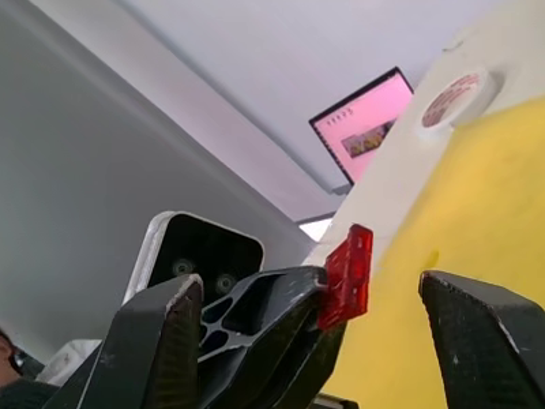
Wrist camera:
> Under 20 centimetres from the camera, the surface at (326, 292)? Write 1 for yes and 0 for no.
1
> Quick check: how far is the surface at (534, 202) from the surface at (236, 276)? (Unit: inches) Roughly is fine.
10 inches
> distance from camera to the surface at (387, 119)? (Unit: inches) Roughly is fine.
43 inches
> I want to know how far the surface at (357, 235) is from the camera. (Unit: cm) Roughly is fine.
10 centimetres
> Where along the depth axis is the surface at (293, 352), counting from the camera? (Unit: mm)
107 millimetres
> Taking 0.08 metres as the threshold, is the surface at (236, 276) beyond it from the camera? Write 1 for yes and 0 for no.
1
